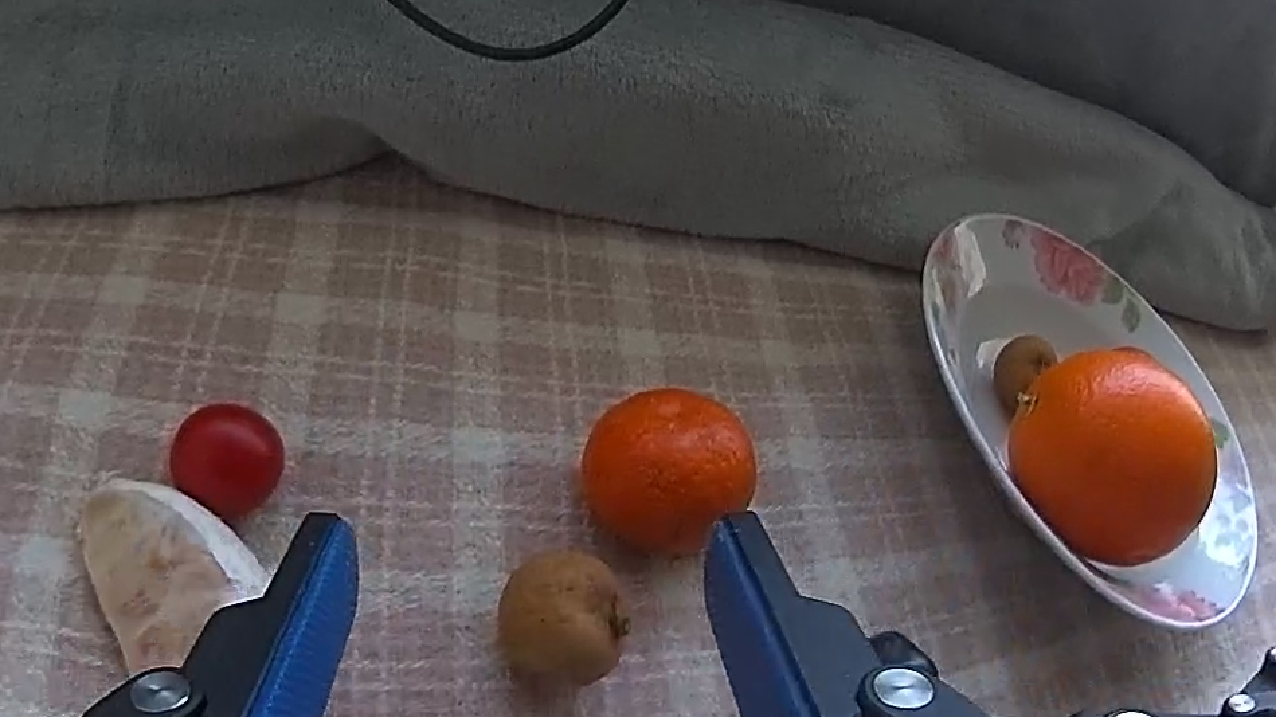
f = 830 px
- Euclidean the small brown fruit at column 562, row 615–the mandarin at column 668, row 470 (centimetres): 4.1
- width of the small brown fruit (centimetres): 2.6
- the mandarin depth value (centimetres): 17.7
